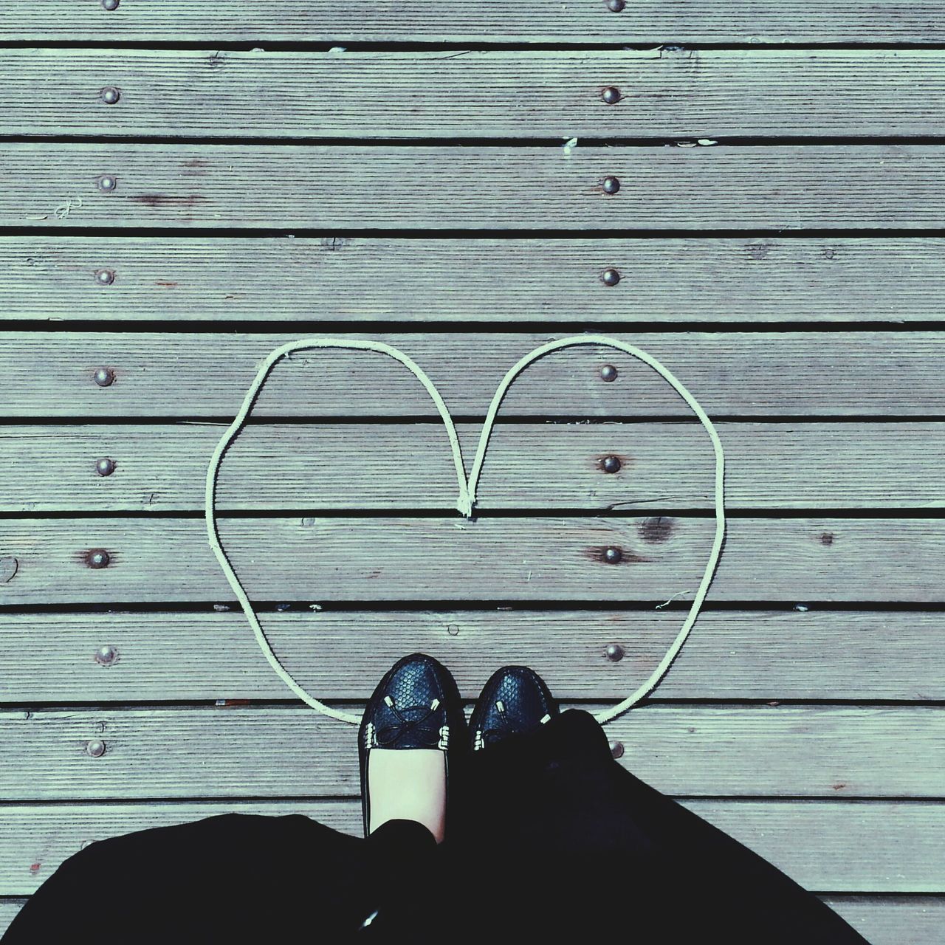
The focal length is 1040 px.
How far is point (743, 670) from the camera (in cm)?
99.3
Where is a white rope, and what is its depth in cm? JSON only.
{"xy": [465, 486], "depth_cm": 99.0}
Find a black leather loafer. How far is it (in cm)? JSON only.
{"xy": [413, 717], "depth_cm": 98.1}
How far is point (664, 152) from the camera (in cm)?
100.2
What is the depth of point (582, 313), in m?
0.997
